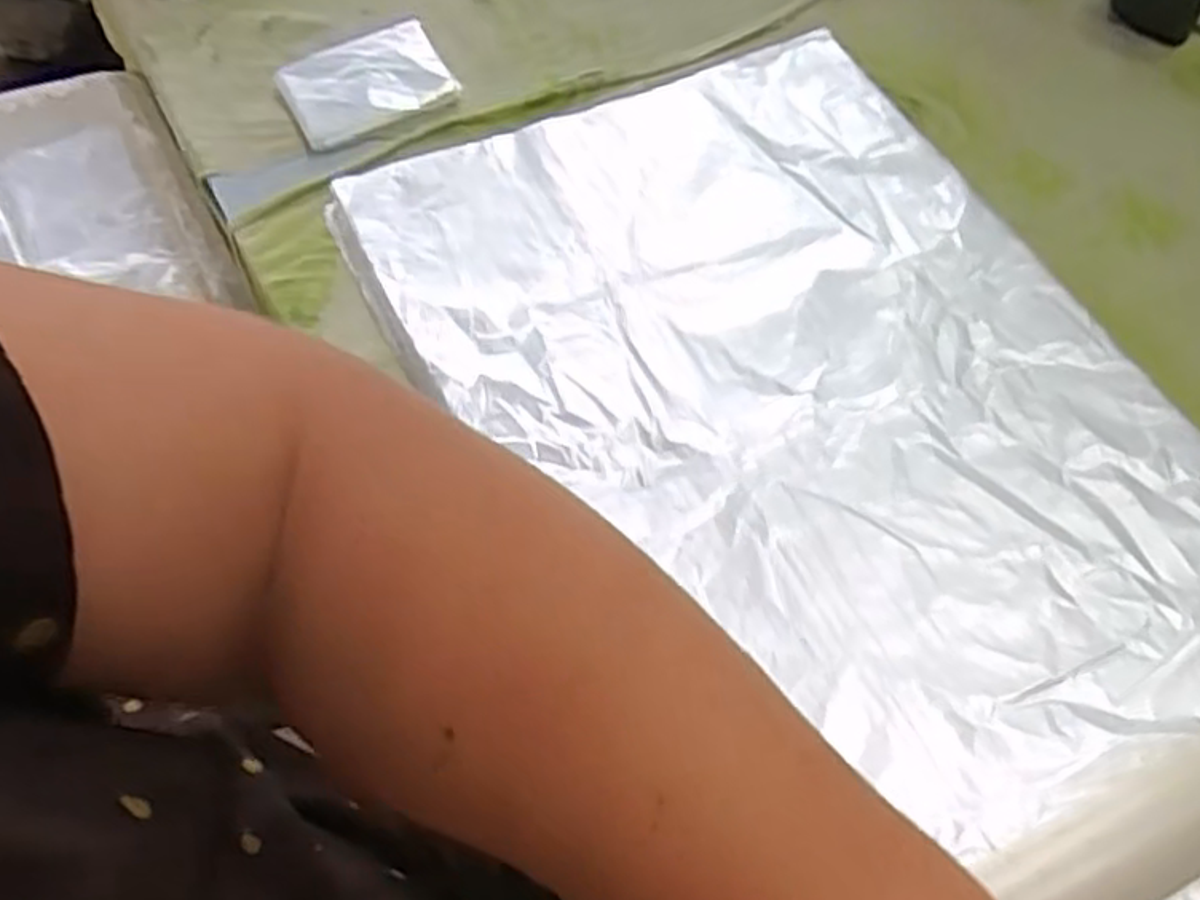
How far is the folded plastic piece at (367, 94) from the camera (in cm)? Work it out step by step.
Endpoints: (291, 119), (440, 55)
Actual size: about 8.9 cm
Size in pixels = sqrt((440 - 291)^2 + (119 - 55)^2) = 162 px
Focal length: about 990 px
Distance = focal length * actual size / size in pixels = 990 * 8.9 / 162 = 54.4 cm
